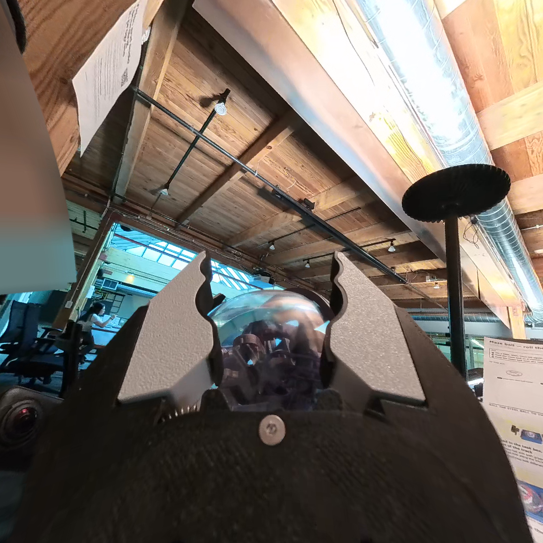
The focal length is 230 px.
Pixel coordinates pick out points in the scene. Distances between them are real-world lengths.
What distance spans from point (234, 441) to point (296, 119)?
273.5cm

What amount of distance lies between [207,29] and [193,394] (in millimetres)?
2849

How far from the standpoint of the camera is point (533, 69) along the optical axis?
178.9 centimetres

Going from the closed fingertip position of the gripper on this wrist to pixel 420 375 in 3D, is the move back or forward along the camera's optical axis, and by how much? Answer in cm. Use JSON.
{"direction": "back", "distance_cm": 8.8}

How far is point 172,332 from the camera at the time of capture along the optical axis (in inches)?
3.04

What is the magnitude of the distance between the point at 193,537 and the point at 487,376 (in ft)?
2.721

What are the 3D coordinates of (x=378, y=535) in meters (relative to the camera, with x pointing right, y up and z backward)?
(0.018, -0.043, -0.037)

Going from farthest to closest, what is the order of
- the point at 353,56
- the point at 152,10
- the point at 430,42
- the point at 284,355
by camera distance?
the point at 353,56 → the point at 430,42 → the point at 152,10 → the point at 284,355

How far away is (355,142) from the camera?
2.007 m

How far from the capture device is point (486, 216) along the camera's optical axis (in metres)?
2.260

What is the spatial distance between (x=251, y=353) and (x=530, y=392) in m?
0.748

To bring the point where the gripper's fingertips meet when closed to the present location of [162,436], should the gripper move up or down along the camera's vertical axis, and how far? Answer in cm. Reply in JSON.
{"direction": "down", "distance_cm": 5.0}

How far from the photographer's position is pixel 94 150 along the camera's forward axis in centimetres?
360.3

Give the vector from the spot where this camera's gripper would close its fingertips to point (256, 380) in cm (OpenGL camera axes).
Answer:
(-0.9, -8.0, 1.6)

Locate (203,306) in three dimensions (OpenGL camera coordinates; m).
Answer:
(-0.028, -0.015, -0.095)

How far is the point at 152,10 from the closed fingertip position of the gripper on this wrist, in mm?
1129

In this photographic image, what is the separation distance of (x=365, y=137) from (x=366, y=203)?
177.8 cm

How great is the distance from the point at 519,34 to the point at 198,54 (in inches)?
99.21

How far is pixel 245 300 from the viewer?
0.177 meters

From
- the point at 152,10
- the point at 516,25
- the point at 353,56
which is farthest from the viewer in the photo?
the point at 516,25

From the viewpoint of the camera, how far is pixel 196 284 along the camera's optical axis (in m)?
0.100

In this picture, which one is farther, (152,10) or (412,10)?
(412,10)

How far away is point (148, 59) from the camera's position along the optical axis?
1957 millimetres

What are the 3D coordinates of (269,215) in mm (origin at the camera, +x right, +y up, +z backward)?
(-42, 1096, -4494)

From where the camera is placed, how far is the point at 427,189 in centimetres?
107.4

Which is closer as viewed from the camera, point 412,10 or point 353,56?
point 412,10
